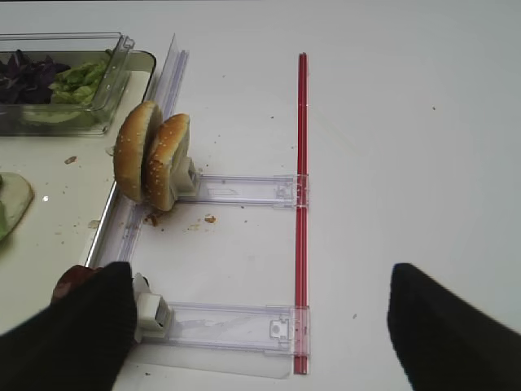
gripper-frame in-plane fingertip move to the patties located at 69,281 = left by 134 mm; down by 93 mm
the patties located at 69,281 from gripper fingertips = 214 mm
